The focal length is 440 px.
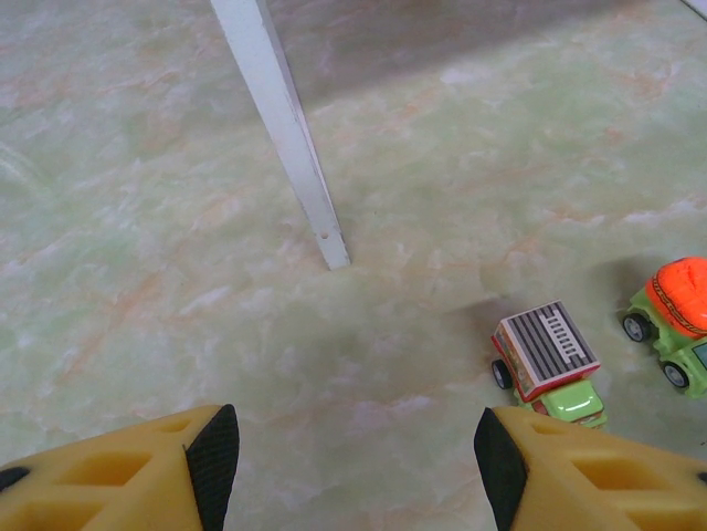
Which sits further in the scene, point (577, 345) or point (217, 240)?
point (217, 240)

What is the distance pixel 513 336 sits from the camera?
167 mm

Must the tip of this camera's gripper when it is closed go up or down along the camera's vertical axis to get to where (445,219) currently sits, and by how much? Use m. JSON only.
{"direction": "up", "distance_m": 0.055}

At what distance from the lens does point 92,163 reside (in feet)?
1.018

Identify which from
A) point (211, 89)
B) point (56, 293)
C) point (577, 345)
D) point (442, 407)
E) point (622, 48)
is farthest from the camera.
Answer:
point (211, 89)

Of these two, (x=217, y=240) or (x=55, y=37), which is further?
(x=55, y=37)

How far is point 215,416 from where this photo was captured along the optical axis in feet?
0.272

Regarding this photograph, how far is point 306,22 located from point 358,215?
202 mm

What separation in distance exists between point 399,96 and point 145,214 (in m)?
0.185

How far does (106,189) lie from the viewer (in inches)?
11.60

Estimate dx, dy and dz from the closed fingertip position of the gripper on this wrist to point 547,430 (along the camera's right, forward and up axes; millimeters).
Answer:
(34, -18, 0)

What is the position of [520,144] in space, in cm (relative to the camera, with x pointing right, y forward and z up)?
(10.0, 25.8, 7.2)

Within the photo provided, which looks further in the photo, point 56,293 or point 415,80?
point 415,80

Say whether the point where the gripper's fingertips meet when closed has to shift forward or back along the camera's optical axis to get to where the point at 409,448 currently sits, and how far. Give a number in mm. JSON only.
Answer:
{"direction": "forward", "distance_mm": 92}

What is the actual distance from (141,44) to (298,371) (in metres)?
0.334

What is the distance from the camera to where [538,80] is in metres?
0.281

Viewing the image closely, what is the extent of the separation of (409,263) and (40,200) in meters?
0.261

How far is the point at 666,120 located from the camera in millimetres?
250

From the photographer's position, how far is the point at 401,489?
18.0 cm

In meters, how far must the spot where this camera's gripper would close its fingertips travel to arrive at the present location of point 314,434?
0.113

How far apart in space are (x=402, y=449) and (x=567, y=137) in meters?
0.199

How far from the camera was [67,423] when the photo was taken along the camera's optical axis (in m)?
0.217

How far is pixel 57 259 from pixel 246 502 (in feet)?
0.640

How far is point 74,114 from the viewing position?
1.124ft

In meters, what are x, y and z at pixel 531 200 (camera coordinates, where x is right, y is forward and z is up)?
(0.098, 0.238, 0.035)

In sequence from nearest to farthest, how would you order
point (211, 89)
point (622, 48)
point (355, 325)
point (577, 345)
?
point (577, 345) → point (355, 325) → point (622, 48) → point (211, 89)

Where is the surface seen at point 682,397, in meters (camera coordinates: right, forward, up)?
(0.138, 0.180, -0.056)
